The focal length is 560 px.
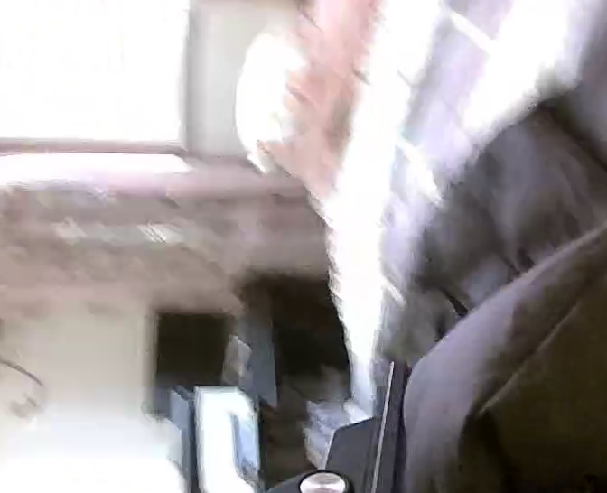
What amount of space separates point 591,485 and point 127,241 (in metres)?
2.003

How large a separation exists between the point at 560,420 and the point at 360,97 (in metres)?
1.211

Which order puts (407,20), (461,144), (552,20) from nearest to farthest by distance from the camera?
(552,20) < (461,144) < (407,20)

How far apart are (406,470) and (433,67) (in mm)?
758

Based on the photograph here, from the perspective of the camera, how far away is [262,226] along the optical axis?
1.921m

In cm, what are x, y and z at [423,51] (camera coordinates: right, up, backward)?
(17.6, 30.4, -81.3)

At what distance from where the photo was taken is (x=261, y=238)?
1907 mm

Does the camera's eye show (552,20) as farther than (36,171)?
No

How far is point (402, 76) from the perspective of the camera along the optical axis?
0.918 meters

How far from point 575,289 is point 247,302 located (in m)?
2.094

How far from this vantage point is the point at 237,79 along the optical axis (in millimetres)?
1681

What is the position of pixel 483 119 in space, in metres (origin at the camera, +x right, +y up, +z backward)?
(0.201, 0.146, -0.596)

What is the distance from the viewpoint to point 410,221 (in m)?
0.859

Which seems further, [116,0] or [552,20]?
[116,0]

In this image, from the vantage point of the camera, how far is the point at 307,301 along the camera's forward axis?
2202 millimetres

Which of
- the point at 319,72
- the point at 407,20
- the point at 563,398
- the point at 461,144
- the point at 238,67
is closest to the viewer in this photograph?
the point at 563,398

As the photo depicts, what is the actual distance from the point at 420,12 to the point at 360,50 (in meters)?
0.342

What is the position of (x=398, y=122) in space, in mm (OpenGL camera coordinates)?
(159, 214, -929)

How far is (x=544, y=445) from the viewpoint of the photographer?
0.244ft

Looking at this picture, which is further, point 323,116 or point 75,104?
point 75,104

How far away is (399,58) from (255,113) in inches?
21.03

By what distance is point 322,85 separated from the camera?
1256 mm

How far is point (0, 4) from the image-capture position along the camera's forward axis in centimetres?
141.8
